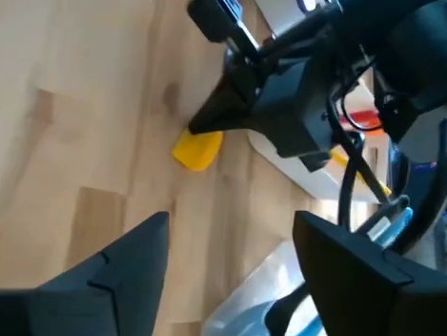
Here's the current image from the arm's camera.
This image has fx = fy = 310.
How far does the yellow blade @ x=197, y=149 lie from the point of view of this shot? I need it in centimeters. 30.4 cm
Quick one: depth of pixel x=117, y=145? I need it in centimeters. 24.9 cm
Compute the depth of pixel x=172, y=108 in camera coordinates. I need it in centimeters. 29.4 cm
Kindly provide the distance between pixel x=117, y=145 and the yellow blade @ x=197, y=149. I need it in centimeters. 8.2 cm
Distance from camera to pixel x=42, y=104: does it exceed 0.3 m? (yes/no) no
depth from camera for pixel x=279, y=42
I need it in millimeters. 248 mm
